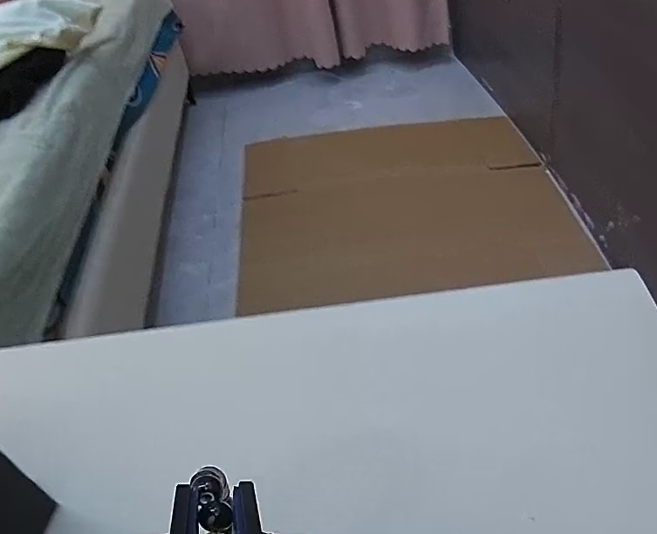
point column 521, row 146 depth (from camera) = 1.24 m
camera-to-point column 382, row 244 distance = 1.02 m
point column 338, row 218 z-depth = 1.09 m
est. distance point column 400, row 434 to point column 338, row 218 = 0.88 m
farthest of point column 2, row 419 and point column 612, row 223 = Point column 612, row 223
